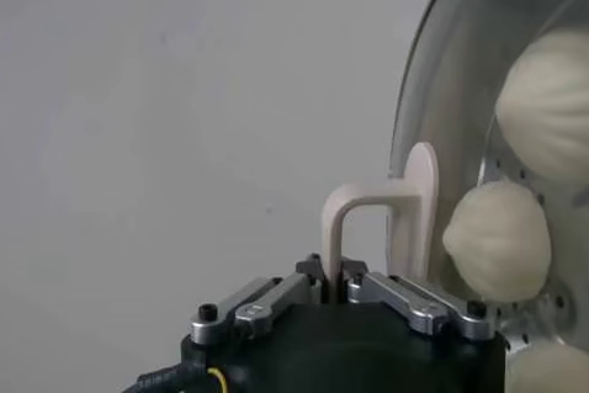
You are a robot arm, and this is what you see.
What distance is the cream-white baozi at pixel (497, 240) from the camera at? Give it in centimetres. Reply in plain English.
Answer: The camera is separated from the cream-white baozi at pixel (497, 240) by 23.9 centimetres.
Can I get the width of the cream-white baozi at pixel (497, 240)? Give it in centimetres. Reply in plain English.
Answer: For the cream-white baozi at pixel (497, 240), the width is 5.8 centimetres.
